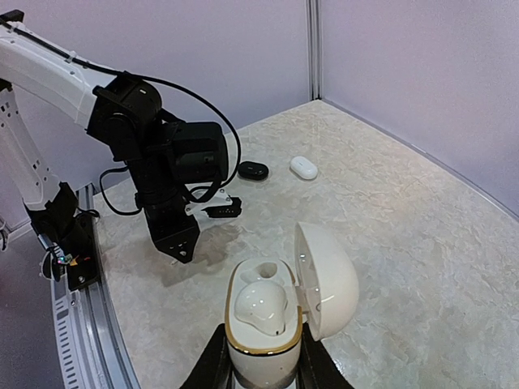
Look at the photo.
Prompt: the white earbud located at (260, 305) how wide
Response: 1.4 cm

